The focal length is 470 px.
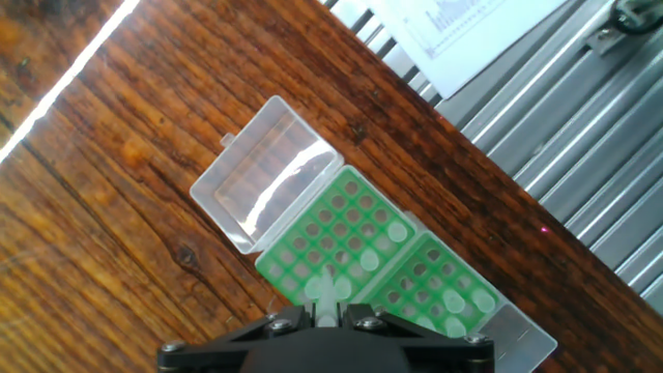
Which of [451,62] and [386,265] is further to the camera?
[451,62]

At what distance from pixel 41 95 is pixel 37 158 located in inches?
2.84

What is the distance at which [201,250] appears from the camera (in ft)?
1.80

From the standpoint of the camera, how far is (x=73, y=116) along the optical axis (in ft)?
1.78

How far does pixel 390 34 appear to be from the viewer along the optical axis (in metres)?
0.52

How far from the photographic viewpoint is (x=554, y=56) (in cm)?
51.0

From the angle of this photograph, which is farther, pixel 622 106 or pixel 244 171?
pixel 622 106

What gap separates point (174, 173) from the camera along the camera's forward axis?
542 mm

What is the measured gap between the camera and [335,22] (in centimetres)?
51.8

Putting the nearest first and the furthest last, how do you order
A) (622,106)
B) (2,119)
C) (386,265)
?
(386,265)
(622,106)
(2,119)

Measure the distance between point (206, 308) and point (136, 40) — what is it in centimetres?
31.7

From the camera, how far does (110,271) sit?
0.56 meters

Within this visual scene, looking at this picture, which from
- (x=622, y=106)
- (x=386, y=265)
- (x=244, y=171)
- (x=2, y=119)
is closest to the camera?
(x=386, y=265)

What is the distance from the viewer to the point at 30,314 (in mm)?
567

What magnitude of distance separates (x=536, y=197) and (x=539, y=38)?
17.3 centimetres

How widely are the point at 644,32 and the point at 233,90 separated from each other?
1.417ft

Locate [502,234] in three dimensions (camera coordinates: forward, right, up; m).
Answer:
(0.527, 0.190, -0.059)

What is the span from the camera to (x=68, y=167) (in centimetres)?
54.8

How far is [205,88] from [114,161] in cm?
13.7

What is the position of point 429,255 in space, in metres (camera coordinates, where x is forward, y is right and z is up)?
(0.394, 0.080, -0.061)

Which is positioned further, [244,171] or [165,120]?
[165,120]

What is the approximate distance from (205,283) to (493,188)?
13.74 inches

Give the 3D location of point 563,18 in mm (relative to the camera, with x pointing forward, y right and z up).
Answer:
(506, 246, 177)
